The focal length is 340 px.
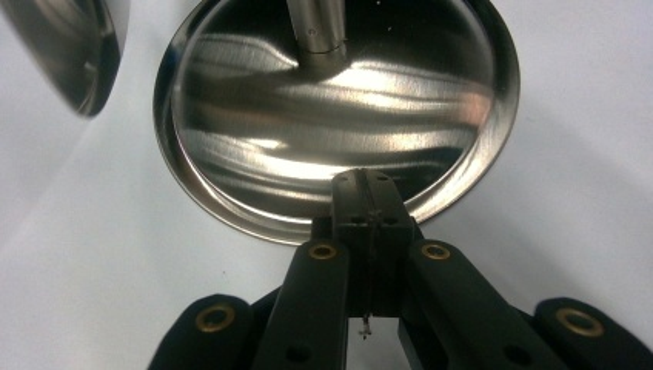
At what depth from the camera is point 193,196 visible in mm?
129

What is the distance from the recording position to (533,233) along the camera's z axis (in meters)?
0.112

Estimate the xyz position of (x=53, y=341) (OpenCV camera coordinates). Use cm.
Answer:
(-9.6, 5.5, 11.7)

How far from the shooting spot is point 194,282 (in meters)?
0.119

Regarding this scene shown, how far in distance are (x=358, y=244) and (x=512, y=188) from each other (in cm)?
7.3

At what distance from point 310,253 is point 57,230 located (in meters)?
0.120

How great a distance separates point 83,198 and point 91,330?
0.053m

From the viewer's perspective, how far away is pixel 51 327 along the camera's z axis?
11.9 cm

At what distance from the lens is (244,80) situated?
140 mm

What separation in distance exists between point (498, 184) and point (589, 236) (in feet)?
0.106

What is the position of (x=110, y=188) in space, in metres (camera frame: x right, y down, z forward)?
(-0.088, 0.001, 0.136)

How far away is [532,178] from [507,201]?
0.013 metres

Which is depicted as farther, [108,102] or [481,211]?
[108,102]

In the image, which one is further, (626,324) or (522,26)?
(522,26)

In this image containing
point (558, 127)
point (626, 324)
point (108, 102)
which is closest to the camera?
point (626, 324)

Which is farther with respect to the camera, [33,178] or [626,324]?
[33,178]

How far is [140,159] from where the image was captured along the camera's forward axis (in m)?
0.139

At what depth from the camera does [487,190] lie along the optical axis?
0.392ft

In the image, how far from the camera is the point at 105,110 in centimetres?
15.1

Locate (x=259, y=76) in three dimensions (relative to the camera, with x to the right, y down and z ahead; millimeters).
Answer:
(-27, -46, 139)

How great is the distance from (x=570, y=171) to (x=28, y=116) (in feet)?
0.756

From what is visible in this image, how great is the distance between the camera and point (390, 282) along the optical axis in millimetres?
80

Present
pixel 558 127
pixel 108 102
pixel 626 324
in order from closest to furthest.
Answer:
pixel 626 324 < pixel 558 127 < pixel 108 102
